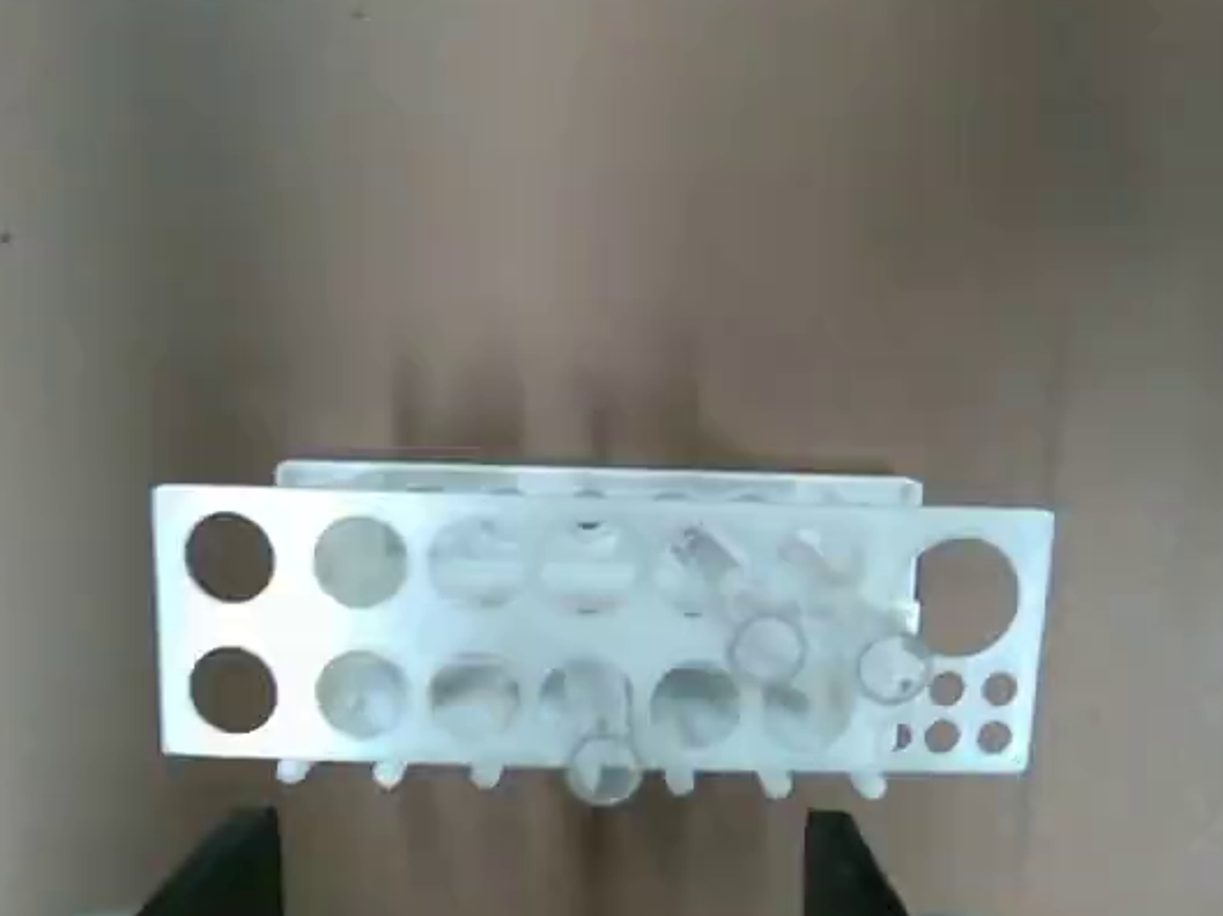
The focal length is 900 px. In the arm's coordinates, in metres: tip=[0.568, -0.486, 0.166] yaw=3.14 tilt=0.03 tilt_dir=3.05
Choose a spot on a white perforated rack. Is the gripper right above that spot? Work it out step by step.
White perforated rack: at (609, 625)
Spot straight below the gripper: (558, 696)
Gap right in the image ~ 0.013 m
Gap up in the image ~ 0.019 m
Image right, in the arm's axes = (cos(yaw), sin(yaw)) = (cos(3.14), sin(3.14)) = (-1.000, 0.002)
Image up, in the arm's axes = (-sin(yaw), cos(yaw)) = (-0.002, -1.000)
Move = gap right * image right + gap up * image up = 0.013 * (-1.000, 0.002) + 0.019 * (-0.002, -1.000) = (-0.013, -0.019) m
Goal = tip + move = (0.568, -0.486) + (-0.013, -0.019) = (0.555, -0.505) m
Length of the move = sqrt((-0.013)**2 + (-0.019)**2) = 0.023 m
Lined up (within 0.02 m)? 0.023 >= 0.02, so no
